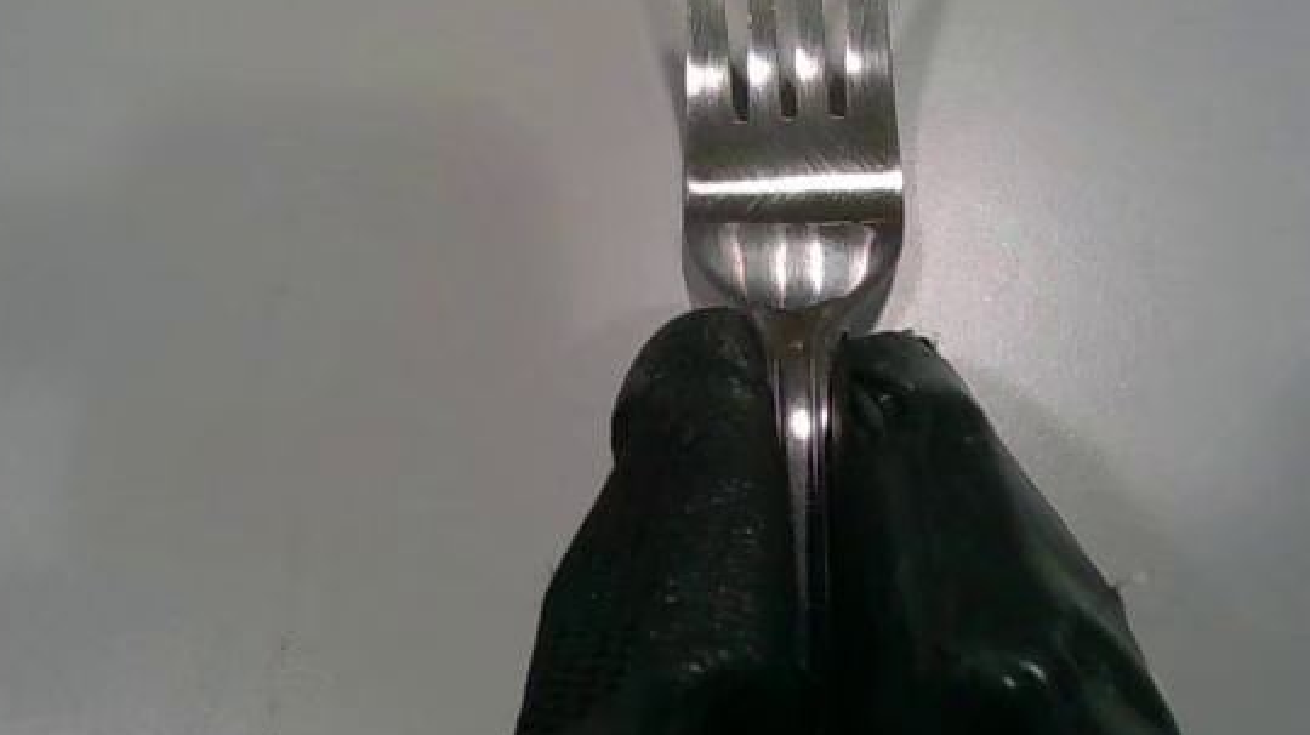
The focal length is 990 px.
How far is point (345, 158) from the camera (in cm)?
12.3
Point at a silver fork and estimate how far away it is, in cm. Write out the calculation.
Pixel: (792, 161)
Edge pixels: (684, 209), (902, 203)
Apparent span = sqrt((902 - 684)^2 + (209 - 203)^2) = 218 px
Physical span: about 2.5 cm
Distance = focal length * physical span / apparent span = 990 * 2.5 / 218 = 11.4 cm
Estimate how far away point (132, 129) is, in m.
0.128
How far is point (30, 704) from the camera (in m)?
0.101
